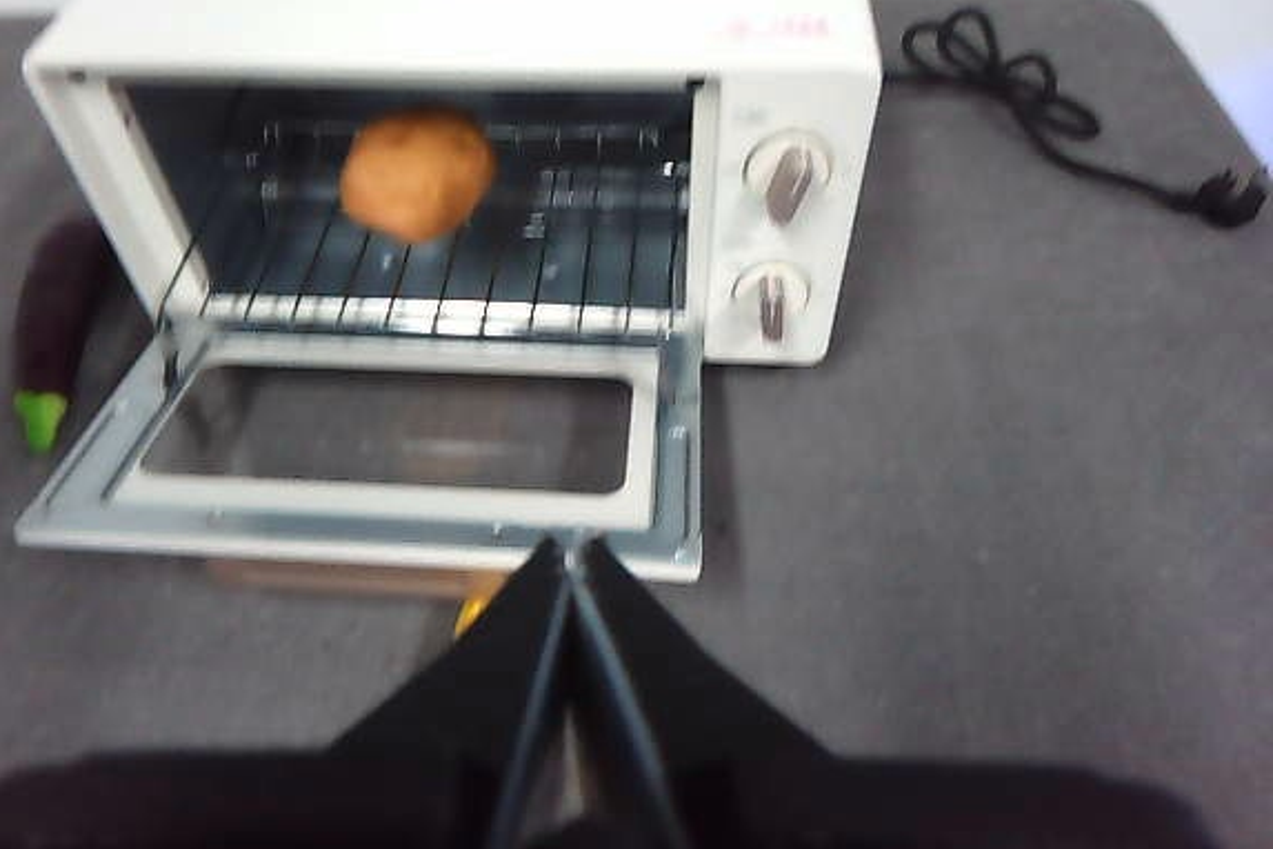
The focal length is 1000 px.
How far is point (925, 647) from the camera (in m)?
0.448
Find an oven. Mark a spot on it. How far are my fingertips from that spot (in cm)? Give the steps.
Where the fingertips would meet: at (579, 558), depth ≈ 13.4 cm
Oven: at (347, 396), depth ≈ 55.6 cm
Forward = object depth − fingertip depth = 55.6 − 13.4 = 42.2 cm
Right of the fingertips ≈ -12.9 cm
Down from the fingertips ≈ -0.8 cm
Distance = √(forward² + right² + down²) = √(42.2² + (-12.9)² + (-0.8)²) = 44.1 cm
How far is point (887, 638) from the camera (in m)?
0.451
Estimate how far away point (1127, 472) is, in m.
0.507
